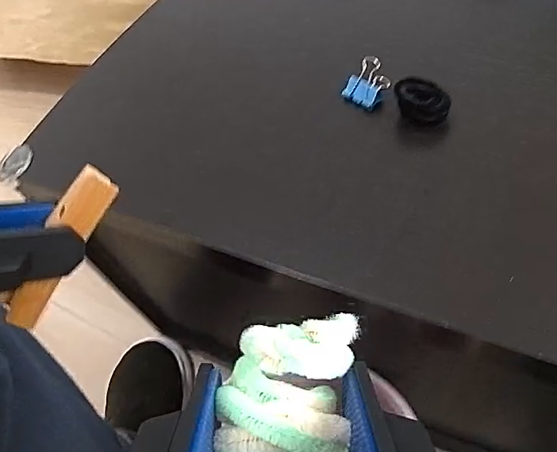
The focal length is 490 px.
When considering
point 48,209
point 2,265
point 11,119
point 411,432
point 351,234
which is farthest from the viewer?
point 11,119

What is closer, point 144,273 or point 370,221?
point 370,221

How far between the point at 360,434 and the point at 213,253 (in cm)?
20.9

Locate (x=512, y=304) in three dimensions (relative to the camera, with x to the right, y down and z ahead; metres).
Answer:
(0.121, 0.039, 0.229)

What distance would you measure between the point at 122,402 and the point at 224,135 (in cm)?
39.8

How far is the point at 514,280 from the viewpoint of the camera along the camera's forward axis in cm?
23.6

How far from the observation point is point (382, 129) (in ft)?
1.03

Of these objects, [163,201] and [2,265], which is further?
[163,201]

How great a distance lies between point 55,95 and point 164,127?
932mm

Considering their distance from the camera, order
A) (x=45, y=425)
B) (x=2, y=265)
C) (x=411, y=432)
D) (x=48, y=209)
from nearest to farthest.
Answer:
1. (x=411, y=432)
2. (x=2, y=265)
3. (x=48, y=209)
4. (x=45, y=425)

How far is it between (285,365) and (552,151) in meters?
0.26

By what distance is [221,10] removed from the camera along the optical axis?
44.3cm

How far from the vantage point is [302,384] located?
10.9 cm

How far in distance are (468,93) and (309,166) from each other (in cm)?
12.9

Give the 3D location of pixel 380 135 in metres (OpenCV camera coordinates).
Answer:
(0.066, -0.060, 0.311)

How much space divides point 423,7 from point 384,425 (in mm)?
396

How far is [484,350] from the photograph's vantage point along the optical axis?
0.750 ft

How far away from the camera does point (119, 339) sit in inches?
27.93

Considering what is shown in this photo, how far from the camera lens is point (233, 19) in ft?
1.41

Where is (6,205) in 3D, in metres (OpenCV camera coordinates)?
(-0.094, -0.008, 0.150)

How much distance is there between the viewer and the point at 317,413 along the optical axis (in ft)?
0.34

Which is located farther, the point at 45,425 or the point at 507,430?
the point at 507,430

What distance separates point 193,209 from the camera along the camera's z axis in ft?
1.00
